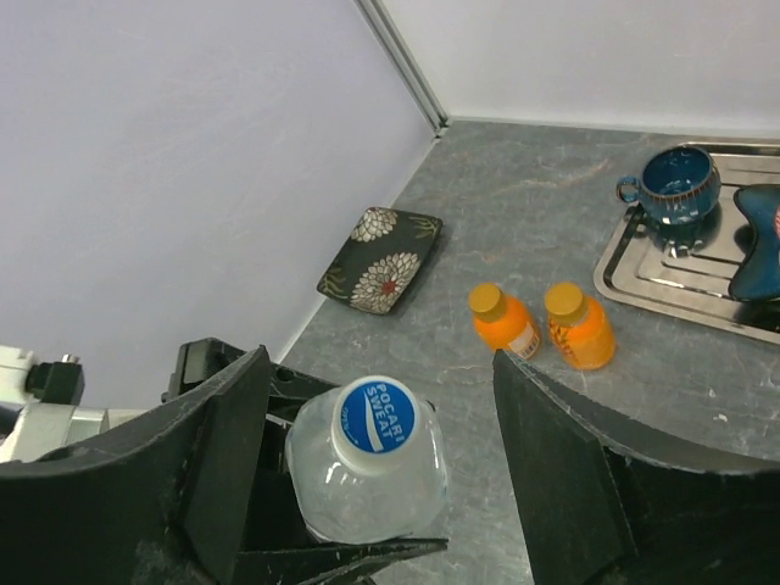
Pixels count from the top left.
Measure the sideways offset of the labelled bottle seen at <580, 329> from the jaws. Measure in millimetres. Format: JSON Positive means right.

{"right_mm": 202}

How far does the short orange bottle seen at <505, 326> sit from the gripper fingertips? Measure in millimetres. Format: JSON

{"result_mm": 414}

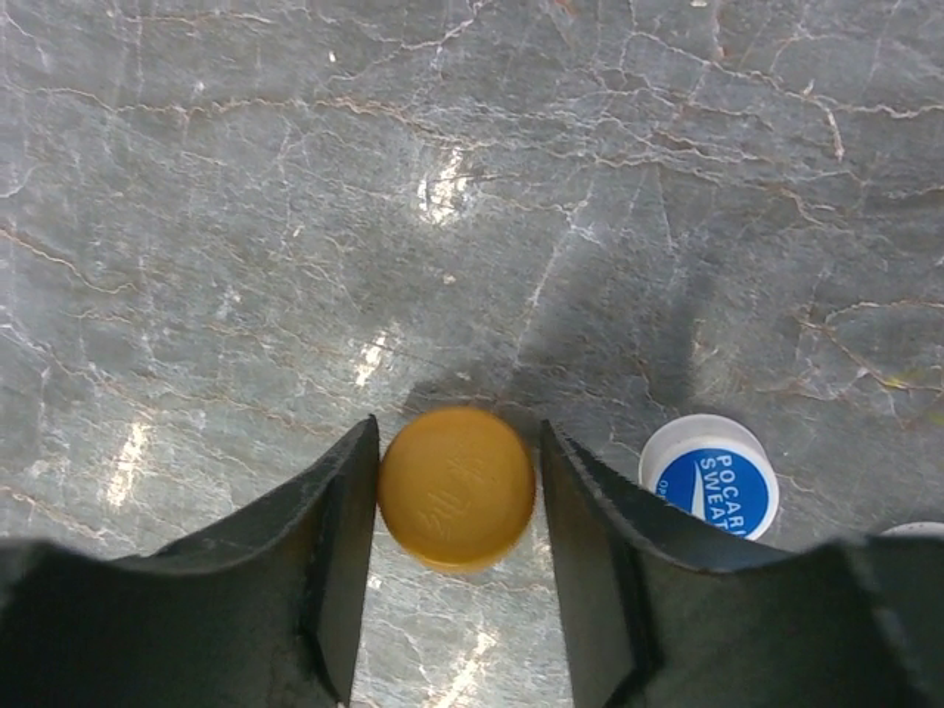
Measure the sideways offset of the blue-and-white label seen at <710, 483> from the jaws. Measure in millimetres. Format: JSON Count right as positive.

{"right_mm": 56}

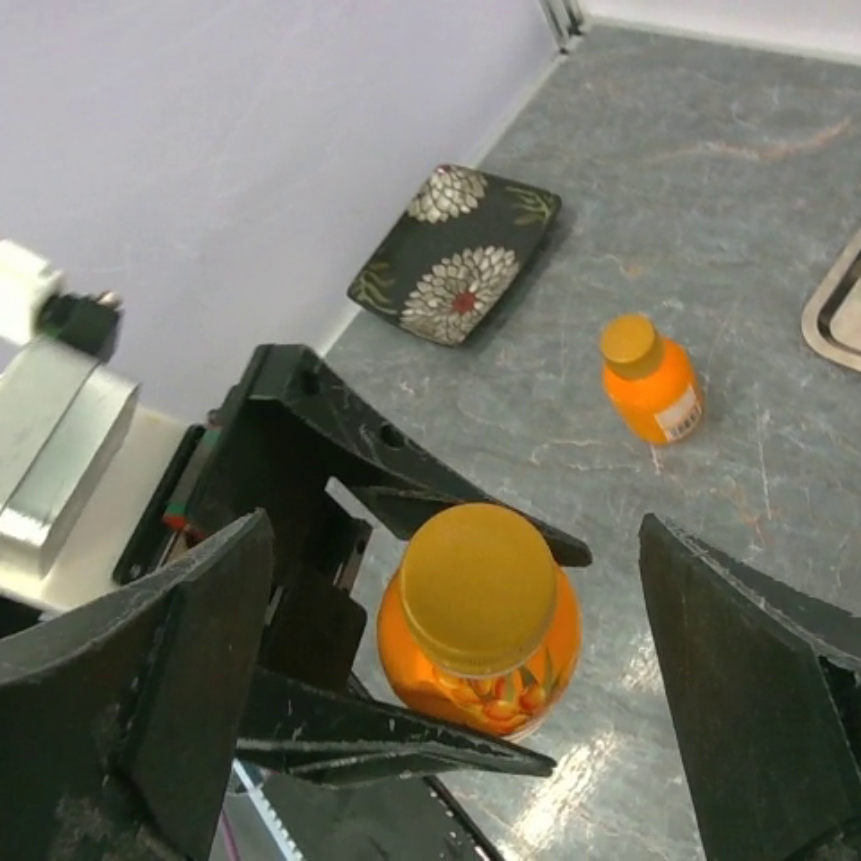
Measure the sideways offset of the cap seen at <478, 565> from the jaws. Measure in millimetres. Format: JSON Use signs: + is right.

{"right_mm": 5}

